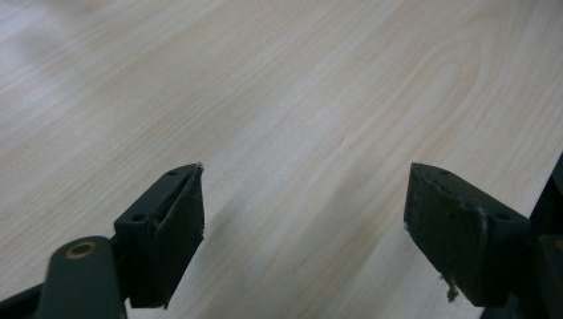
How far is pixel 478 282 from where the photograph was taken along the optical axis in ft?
0.212

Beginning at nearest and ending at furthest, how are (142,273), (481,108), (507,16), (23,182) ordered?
(142,273), (23,182), (481,108), (507,16)

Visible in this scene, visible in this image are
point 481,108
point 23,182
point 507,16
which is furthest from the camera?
point 507,16

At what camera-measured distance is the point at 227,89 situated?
146 millimetres

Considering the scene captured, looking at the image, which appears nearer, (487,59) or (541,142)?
(541,142)

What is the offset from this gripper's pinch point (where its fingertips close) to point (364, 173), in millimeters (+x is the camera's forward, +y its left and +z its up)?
(14, -27, 1)

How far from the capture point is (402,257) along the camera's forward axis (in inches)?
4.45

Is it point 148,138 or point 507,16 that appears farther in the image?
point 507,16

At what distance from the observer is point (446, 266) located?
76 millimetres

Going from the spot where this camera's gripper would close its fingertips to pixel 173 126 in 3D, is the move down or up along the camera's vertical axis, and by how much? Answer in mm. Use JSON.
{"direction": "up", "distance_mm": 23}

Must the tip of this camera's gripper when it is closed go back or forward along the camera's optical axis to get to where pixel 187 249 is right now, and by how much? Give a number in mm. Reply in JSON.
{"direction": "back", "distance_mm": 32}

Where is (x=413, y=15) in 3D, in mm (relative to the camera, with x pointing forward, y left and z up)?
(172, -79, 87)

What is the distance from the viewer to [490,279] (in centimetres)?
6.4

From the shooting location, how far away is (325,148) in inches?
5.22

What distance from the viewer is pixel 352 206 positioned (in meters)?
0.121

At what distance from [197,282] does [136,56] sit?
0.395ft

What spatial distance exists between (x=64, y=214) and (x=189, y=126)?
0.062 meters

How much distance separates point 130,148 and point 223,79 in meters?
0.056

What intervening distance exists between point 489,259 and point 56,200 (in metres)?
0.151

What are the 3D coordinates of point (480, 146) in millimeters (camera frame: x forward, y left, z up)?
(134, -93, 6)

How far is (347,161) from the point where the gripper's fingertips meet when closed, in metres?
0.027

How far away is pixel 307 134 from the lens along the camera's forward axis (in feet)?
0.444

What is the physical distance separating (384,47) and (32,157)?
18.3 cm

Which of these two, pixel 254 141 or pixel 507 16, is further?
pixel 507 16

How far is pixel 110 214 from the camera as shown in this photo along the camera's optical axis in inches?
4.63

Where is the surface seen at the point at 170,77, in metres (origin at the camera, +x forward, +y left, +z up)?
(0.148, 0.057, 0.042)

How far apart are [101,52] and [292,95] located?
10.6cm
